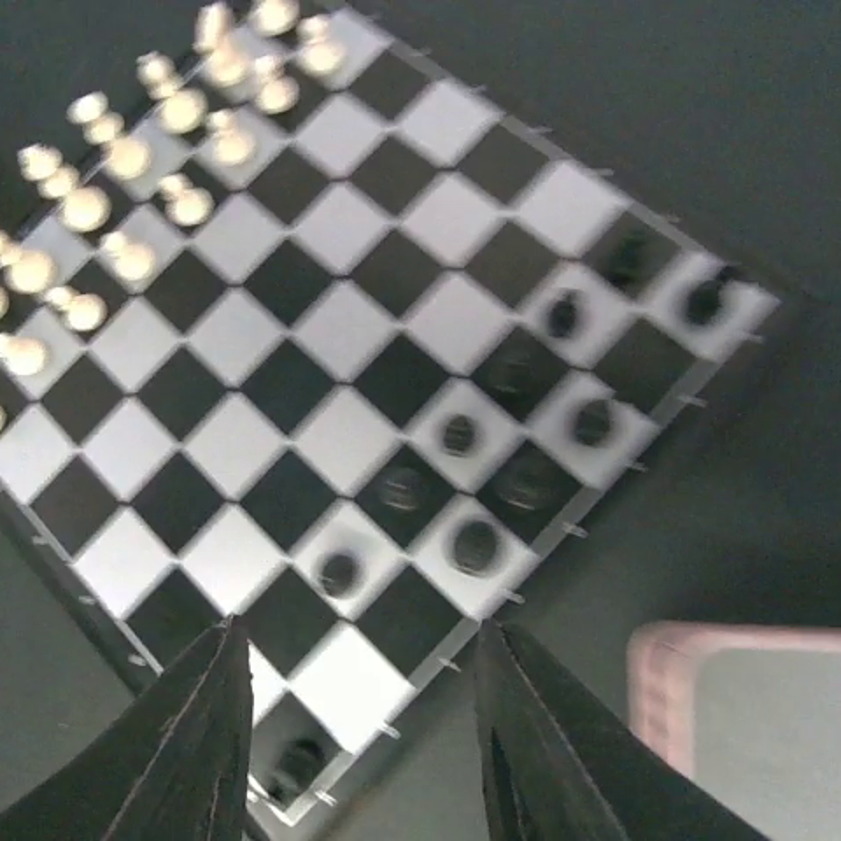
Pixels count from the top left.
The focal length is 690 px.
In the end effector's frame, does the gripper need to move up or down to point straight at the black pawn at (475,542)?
down
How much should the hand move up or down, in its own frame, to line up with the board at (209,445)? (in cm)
5.6 down
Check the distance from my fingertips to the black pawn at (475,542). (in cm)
15.4
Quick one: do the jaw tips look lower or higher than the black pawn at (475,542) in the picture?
lower
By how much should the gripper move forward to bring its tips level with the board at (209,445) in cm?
16.9
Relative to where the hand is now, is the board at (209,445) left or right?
left
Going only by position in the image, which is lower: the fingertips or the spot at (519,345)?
the fingertips
